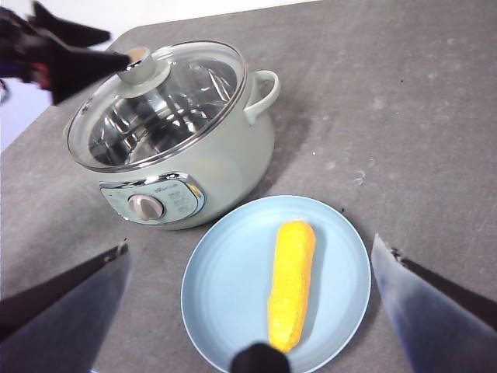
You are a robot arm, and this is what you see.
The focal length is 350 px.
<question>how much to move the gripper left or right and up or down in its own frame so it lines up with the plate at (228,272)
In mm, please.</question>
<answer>The gripper should go 29 mm left and 166 mm down.</answer>
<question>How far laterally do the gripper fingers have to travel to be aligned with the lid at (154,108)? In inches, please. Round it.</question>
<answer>Roughly 6 in left.</answer>
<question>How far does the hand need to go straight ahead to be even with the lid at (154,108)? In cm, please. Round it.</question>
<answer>41 cm forward.</answer>
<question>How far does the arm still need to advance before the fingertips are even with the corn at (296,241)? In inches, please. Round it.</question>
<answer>Approximately 8 in.</answer>
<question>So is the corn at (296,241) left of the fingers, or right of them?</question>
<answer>Looks like right.</answer>
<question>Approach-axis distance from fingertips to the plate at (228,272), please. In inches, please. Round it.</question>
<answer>Estimated 9 in.</answer>
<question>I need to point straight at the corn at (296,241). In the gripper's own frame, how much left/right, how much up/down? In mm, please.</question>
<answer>The sideways and vertical offset from the gripper's axis to the corn at (296,241) is 43 mm right and 110 mm down.</answer>
